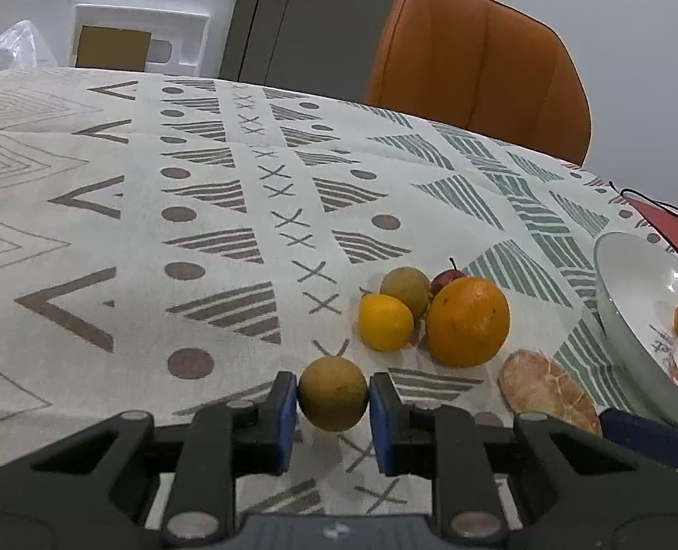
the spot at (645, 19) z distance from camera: 92 cm
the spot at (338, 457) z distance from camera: 17 cm
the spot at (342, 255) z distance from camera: 26 cm
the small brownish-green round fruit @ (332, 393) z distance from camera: 14 cm
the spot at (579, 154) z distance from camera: 80 cm
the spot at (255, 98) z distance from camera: 41 cm
